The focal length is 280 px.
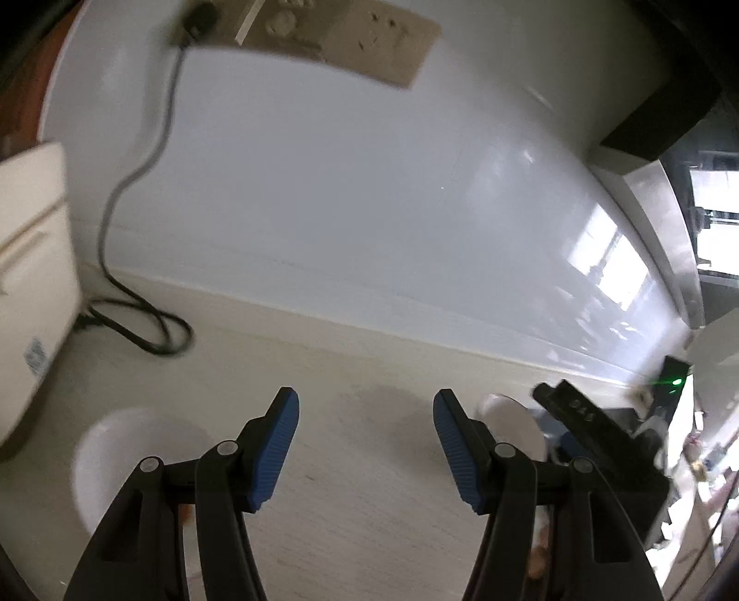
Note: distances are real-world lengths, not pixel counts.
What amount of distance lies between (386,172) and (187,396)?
0.903 ft

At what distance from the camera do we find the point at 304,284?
303 mm

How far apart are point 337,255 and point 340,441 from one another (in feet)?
0.593

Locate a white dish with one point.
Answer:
[120, 458]

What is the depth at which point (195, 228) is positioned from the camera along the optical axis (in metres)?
0.245

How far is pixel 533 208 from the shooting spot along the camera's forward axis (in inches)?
11.56

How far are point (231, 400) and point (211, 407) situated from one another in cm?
2.1

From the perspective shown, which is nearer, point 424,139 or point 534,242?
point 424,139

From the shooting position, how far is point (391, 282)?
32.5 centimetres

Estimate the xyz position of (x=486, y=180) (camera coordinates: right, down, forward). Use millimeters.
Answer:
(129, -145, 265)

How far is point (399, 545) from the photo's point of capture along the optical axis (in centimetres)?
15.9

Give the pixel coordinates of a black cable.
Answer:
[139,324]

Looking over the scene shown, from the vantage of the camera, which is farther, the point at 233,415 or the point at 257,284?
the point at 257,284

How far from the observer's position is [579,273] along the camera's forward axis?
372mm

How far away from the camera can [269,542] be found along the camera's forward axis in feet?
0.444

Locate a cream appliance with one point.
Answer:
(33,278)

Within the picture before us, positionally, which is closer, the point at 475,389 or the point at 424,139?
the point at 424,139

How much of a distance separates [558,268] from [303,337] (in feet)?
1.232

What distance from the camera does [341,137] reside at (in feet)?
0.723

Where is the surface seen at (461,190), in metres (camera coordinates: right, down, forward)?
(0.100, -0.130, 0.269)
